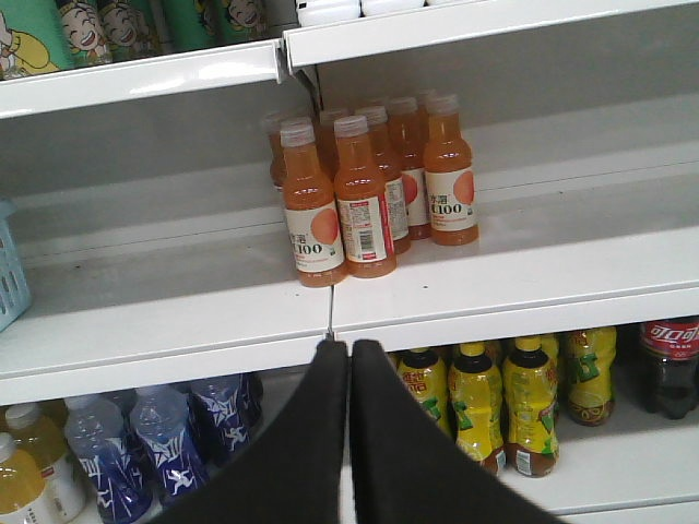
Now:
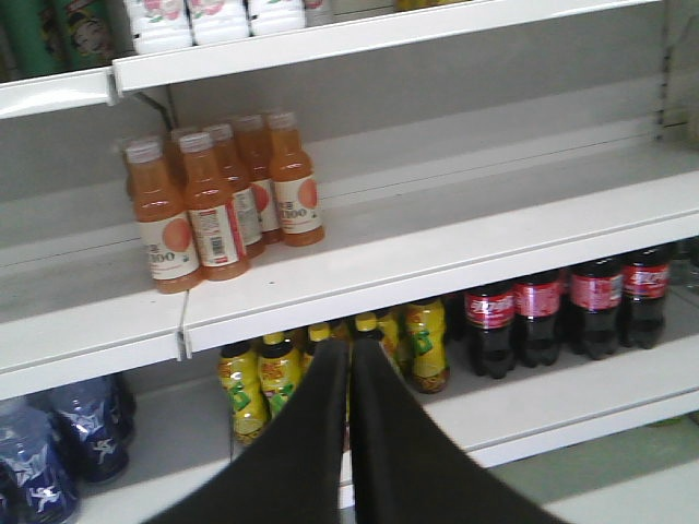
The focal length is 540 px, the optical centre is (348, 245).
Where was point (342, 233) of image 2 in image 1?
[497, 233]
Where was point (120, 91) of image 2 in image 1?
[290, 66]
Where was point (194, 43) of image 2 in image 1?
[362, 13]
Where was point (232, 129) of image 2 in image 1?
[386, 112]
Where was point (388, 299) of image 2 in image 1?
[565, 321]
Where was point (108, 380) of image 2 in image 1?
hidden
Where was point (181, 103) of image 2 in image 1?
[328, 81]
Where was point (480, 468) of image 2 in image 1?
on the gripper
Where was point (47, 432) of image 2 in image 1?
[185, 416]
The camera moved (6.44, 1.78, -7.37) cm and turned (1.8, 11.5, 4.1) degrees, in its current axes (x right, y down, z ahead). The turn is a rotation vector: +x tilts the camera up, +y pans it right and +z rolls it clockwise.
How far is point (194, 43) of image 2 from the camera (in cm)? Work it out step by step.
In image 1: (362, 13)
Lens distortion: small
With the camera's turn undone = (362, 13) rotated by (-1.8, -11.5, -4.1) degrees = (237, 32)
Parallax in x = 237 − 194 = 43 px
Pixels from centre = 237 − 348 = -111 px
Depth = (focal length × move right − pixels from centre × move ahead) / parallax = (540 × 6.44 − (-111) × (-7.37)) / 43 = (3477.6 − 818.07) / 43 = 2659.53 / 43 = 61.8 cm
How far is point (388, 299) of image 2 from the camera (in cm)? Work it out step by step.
In image 1: (565, 321)
Lens distortion: small
With the camera's turn undone = (565, 321) rotated by (-1.8, -11.5, -4.1) degrees = (453, 322)
Parallax in x = 453 − 388 = 65 px
Pixels from centre = 453 − 348 = 105 px
Depth = (focal length × move right − pixels from centre × move ahead) / parallax = (540 × 6.44 − 105 × (-7.37)) / 65 = (3477.6 − (-773.85)) / 65 = 4251.45 / 65 = 65.4 cm
